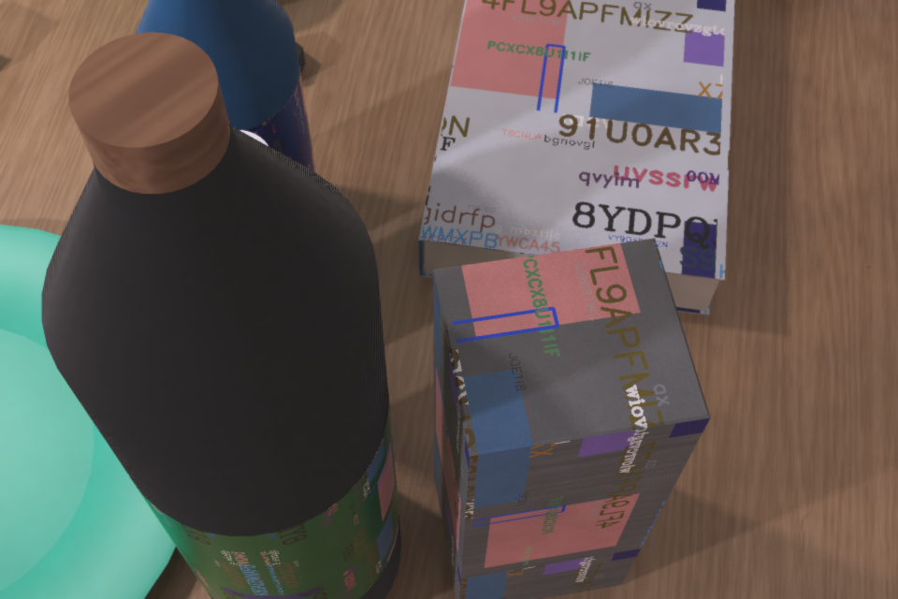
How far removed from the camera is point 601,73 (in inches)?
23.17

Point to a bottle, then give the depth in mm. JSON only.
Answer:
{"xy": [225, 334], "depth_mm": 261}

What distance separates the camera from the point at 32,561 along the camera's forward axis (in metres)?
0.491

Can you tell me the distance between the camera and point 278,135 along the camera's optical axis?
0.481 m

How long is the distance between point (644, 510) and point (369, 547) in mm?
100

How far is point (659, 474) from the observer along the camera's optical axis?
370 millimetres

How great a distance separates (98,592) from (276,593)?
0.382 feet

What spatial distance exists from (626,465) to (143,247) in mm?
177

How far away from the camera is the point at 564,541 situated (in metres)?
0.418

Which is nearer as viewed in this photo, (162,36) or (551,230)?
(162,36)

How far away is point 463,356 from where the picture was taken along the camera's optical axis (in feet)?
1.117

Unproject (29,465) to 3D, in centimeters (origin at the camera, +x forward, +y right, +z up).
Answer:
(51.2, -19.1, -7.6)

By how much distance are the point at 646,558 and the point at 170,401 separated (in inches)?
11.44

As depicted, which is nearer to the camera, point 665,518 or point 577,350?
point 577,350

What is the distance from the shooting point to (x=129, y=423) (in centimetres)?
27.6

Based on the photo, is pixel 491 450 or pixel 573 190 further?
pixel 573 190

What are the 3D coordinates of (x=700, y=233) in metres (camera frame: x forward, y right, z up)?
(0.540, 0.121, 0.032)

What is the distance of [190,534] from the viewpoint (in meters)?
0.353
